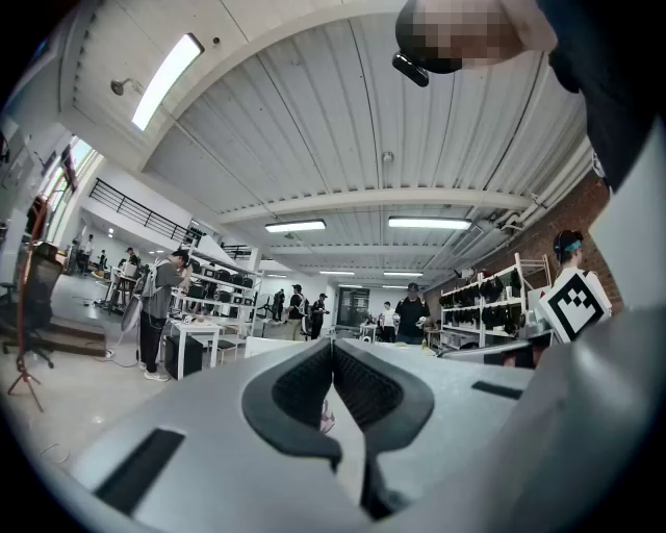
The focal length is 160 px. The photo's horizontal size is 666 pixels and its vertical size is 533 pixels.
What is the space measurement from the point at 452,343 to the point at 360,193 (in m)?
3.762

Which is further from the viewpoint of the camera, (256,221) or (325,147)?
(256,221)

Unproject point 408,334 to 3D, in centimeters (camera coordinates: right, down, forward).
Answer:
(130.4, 120.6, 233.6)

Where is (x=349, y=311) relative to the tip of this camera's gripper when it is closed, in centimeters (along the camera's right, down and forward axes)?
(66.7, 175.1, 549.8)

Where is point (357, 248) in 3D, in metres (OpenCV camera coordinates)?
(0.686, -0.386, 3.978)

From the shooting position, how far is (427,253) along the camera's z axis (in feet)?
11.278

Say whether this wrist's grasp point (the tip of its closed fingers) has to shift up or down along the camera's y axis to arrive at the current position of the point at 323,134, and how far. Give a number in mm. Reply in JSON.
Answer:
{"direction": "up", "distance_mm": 1367}

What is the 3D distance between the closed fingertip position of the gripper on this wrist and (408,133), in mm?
1863

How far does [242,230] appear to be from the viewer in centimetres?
366.9

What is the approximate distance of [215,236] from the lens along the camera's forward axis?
6.302 metres

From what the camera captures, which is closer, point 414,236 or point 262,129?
point 262,129

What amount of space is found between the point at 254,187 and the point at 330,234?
74.23 inches

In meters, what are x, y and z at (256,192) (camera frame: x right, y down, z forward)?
(-1.210, -1.160, 2.278)

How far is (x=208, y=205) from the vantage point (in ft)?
8.630

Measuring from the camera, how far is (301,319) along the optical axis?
11.896ft

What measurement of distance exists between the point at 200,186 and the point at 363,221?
119.17 inches

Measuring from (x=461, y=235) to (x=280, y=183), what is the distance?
3559mm

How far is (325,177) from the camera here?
1.919 m

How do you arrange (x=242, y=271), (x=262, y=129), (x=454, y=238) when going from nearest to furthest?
(x=262, y=129) < (x=454, y=238) < (x=242, y=271)

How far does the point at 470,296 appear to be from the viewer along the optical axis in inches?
96.98

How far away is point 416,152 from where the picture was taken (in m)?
1.360

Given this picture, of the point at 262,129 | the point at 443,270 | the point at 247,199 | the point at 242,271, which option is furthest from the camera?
the point at 443,270

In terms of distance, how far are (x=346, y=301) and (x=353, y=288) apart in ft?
1.793

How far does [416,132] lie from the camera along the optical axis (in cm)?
114.4

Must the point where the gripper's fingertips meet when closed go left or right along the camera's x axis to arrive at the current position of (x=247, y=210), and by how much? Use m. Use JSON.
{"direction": "left", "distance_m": 1.597}

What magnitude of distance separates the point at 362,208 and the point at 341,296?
157.00 inches
